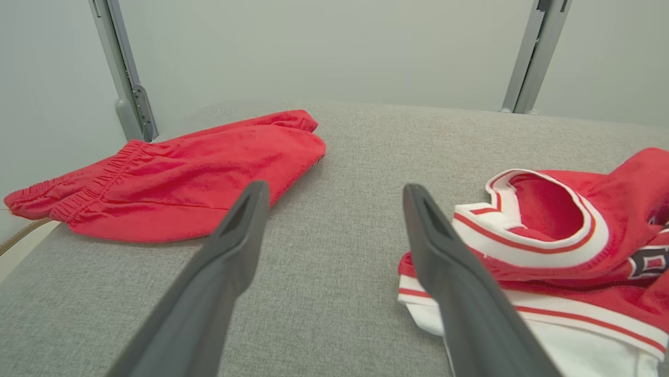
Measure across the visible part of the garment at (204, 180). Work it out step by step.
Real span ≈ 28.3 cm
Edge pixels: (20, 216), (319, 159)
Span in the image = √((319 - 20)² + (216 - 159)²) = 304 px
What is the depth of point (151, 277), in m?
0.238
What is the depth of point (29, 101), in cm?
57.4
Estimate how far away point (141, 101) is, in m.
0.921
